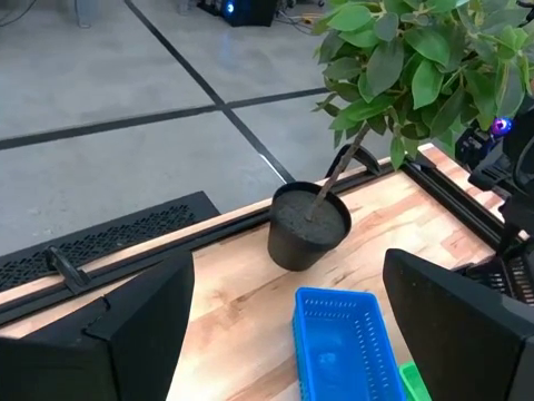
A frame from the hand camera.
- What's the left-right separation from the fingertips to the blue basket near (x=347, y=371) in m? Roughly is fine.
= 0.11 to the right
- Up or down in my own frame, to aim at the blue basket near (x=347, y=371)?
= down
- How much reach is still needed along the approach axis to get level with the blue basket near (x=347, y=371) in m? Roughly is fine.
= 0.26
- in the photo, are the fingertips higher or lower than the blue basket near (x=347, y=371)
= higher
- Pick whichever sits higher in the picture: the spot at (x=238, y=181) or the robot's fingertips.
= the spot at (x=238, y=181)
